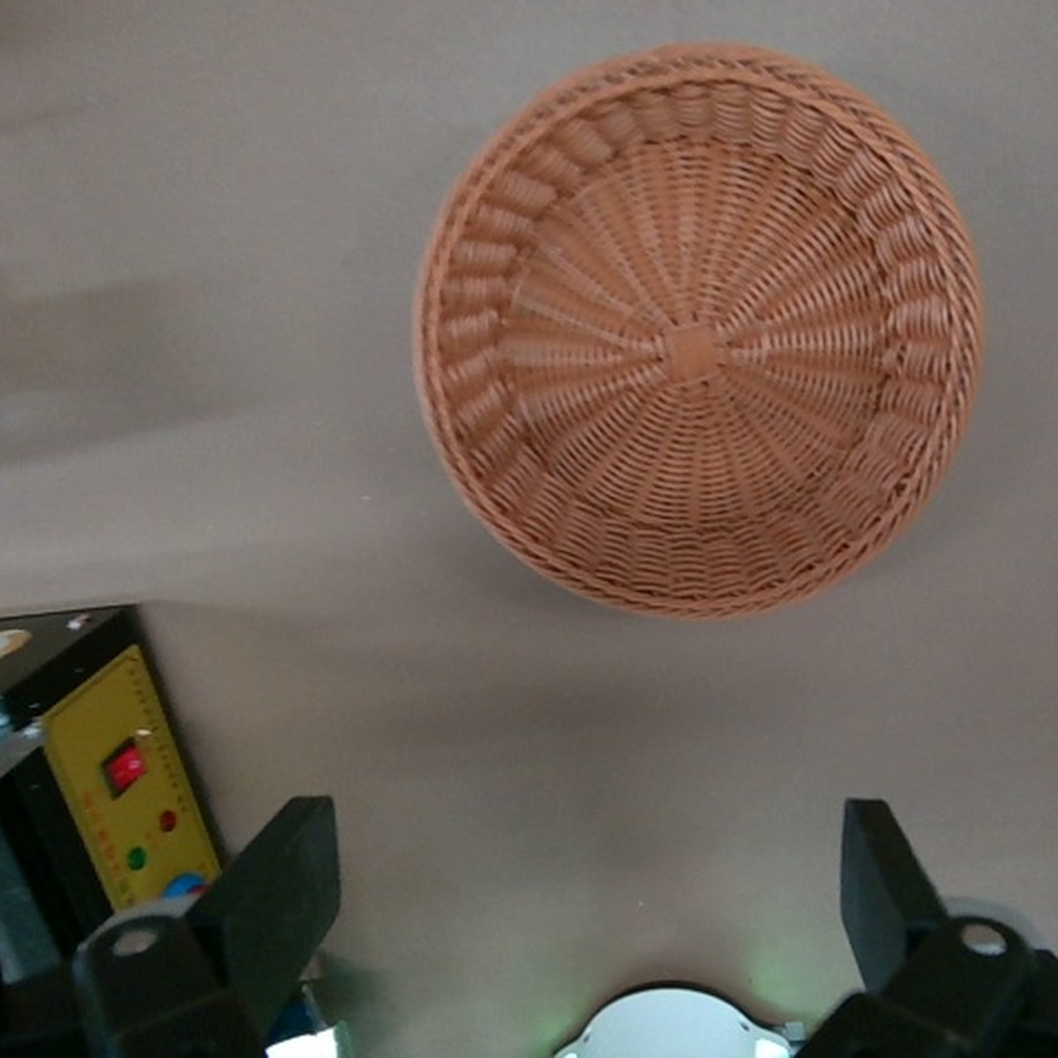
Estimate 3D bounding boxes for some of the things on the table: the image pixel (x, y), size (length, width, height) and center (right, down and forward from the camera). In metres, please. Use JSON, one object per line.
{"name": "brown wicker basket", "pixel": [697, 331], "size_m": [0.284, 0.280, 0.060], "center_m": [0.091, -0.095, 0.463]}

